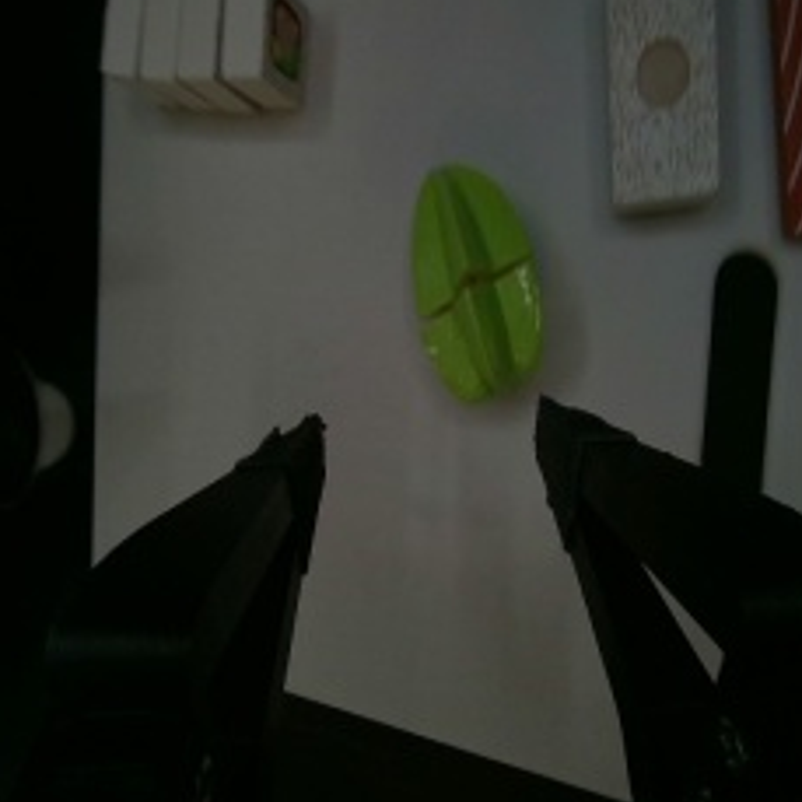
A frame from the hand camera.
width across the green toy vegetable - 4.4 cm.
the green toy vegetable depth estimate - 19.1 cm.
